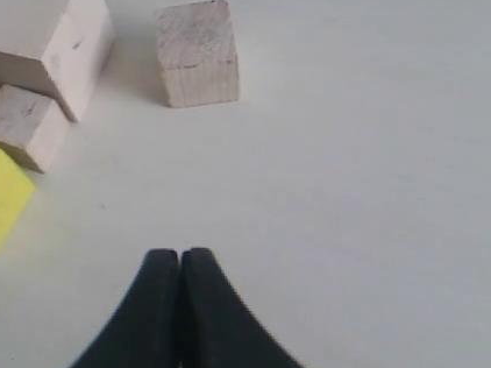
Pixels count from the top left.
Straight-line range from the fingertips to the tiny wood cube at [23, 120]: twenty-seven centimetres.
